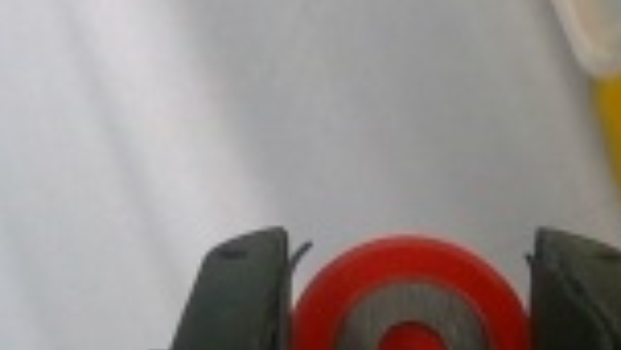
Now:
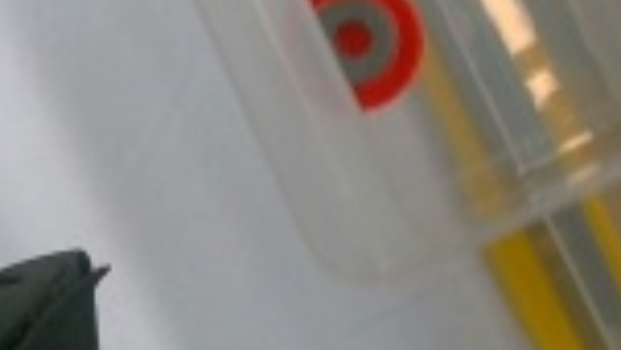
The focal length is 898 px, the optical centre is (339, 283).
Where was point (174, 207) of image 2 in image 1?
[299, 122]
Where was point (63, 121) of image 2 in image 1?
[190, 28]
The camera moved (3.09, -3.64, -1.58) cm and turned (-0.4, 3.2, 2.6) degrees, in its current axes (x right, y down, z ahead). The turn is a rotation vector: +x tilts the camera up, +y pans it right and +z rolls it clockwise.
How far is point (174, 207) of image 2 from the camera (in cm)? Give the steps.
Same point in image 1: (299, 122)
Lens distortion: small
Without the rotation = (299, 122) rotated by (0.4, -3.2, -2.6) degrees = (241, 118)
Shift in y = 118 - 207 = -89 px
Pixels from centre = 118 - 283 = -165 px
Depth = (focal length * move down - pixels from centre * move ahead) / shift = (898 * (-3.64) - (-165) * (-1.58)) / (-89) = (-3268.72 - 260.7) / (-89) = -3529.42 / (-89) = 39.7 cm
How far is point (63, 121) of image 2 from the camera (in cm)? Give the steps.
Same point in image 1: (190, 28)
Lens distortion: small
Without the rotation = (190, 28) rotated by (0.4, -3.2, -2.6) degrees = (126, 27)
Shift in y = 27 - 121 = -94 px
Pixels from centre = 27 - 283 = -256 px
Depth = (focal length * move down - pixels from centre * move ahead) / shift = (898 * (-3.64) - (-256) * (-1.58)) / (-94) = (-3268.72 - 404.48) / (-94) = -3673.2 / (-94) = 39.1 cm
